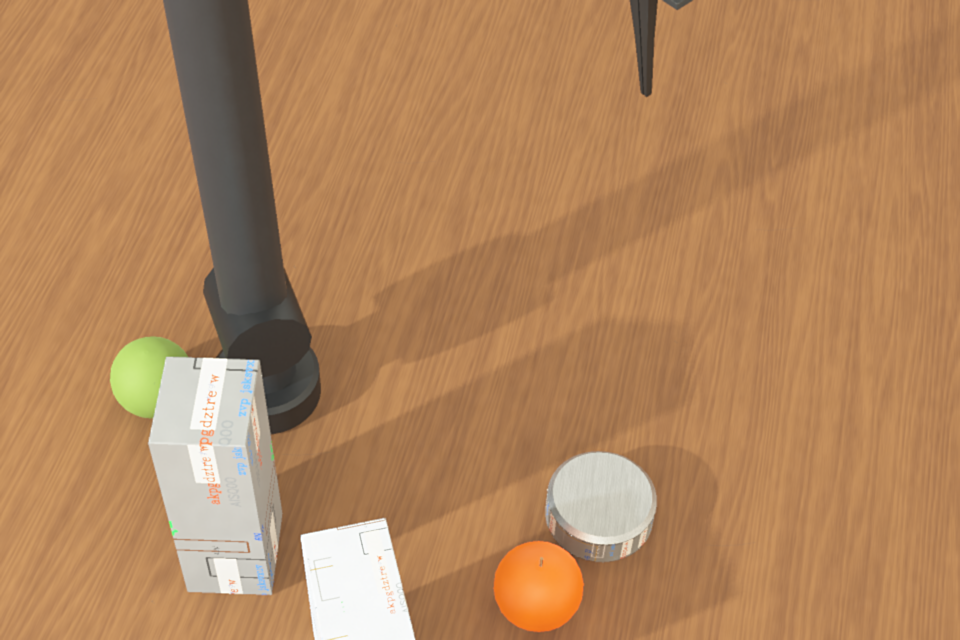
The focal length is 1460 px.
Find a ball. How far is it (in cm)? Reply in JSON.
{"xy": [141, 373], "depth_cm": 116.0}
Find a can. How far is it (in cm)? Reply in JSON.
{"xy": [600, 506], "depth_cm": 112.4}
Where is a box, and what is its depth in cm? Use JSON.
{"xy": [218, 473], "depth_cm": 97.9}
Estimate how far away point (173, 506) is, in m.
1.013
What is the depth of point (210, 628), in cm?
108.9
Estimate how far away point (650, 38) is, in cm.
107.1
